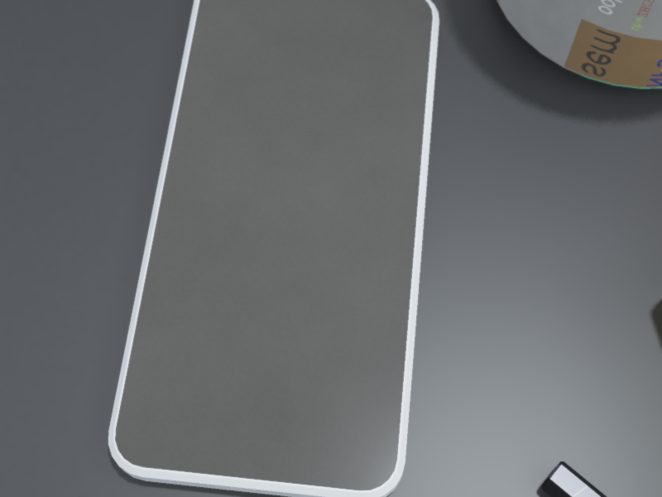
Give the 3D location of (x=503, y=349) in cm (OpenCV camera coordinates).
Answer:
(4.5, 2.6, 26.4)

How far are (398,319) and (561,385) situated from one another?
0.05m

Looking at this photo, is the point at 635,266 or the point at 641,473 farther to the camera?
the point at 635,266

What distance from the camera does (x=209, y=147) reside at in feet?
0.92

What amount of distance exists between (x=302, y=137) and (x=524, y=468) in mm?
107

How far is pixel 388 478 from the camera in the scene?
0.24 m

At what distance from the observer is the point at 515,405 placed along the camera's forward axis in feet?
0.85

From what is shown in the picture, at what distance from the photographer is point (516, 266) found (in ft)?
0.90

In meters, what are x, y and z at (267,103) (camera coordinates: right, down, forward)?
(-0.018, -0.041, 0.285)

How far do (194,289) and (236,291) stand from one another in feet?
0.04

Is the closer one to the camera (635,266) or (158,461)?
(158,461)

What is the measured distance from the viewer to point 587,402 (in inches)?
10.17

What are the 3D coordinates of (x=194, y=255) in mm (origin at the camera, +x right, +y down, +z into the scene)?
(-36, 2, 266)

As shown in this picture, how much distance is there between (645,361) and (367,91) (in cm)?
10.6

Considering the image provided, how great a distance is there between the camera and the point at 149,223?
0.916 ft

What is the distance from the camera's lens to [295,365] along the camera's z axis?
0.25m

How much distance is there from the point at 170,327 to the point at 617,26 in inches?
5.59

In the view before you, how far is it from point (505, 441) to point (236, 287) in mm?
79

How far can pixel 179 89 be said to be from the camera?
0.29 m

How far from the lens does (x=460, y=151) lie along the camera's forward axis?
28.8 centimetres
